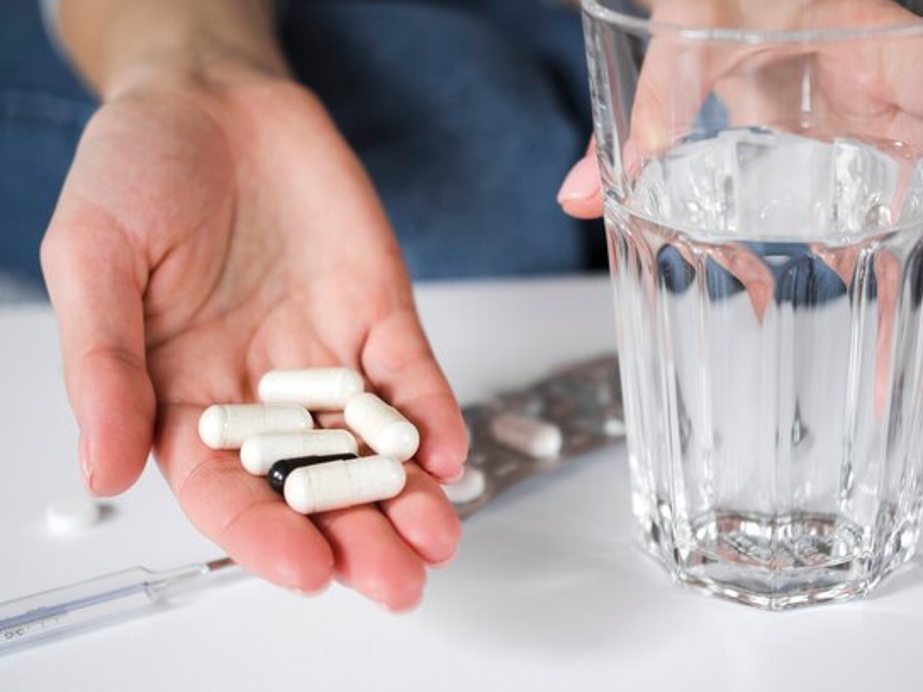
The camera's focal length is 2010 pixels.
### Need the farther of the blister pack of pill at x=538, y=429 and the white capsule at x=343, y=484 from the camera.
It's the blister pack of pill.

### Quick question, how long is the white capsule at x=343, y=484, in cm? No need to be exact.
Around 2 centimetres, longest side.

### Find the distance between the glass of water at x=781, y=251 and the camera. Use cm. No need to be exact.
36 centimetres, roughly.

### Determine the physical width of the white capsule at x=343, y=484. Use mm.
That'd be about 8 millimetres.

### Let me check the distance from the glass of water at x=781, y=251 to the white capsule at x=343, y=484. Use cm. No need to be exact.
It comes to 9 centimetres.

